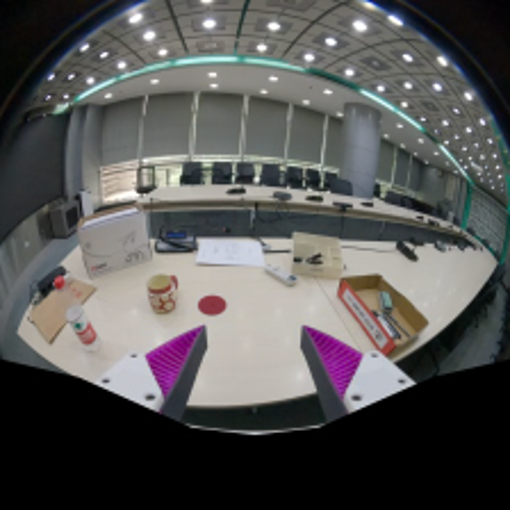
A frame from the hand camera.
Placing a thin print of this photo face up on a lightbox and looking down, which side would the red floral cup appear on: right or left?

left

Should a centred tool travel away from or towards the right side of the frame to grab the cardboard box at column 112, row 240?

away from

